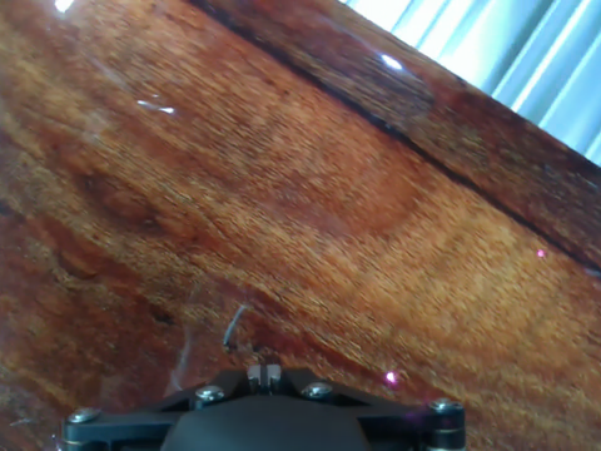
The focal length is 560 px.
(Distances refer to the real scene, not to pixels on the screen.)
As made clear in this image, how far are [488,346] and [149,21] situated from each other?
13.59 inches

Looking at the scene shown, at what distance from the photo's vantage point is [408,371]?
1.365 feet

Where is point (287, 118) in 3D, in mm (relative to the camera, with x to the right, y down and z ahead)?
(-10, -80, 419)

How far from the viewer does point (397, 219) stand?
41.8cm

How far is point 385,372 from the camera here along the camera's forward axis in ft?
1.36

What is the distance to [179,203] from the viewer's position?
41.8 centimetres

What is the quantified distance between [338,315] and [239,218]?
0.334 ft

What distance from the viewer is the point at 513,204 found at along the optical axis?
1.373ft

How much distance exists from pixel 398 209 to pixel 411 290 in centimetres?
5.9

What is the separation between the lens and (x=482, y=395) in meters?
0.42

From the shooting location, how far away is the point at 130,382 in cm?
41.6

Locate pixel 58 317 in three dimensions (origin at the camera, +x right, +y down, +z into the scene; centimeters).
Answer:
(-18.1, 6.9, 41.7)

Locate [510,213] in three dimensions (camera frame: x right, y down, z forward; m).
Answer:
(0.151, -0.009, 0.418)

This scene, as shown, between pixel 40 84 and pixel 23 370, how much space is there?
0.21 meters

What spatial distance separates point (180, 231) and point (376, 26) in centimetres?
20.9

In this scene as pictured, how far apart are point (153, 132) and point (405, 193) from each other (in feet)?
0.63

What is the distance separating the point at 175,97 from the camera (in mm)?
419

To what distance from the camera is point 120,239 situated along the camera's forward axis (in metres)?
0.42
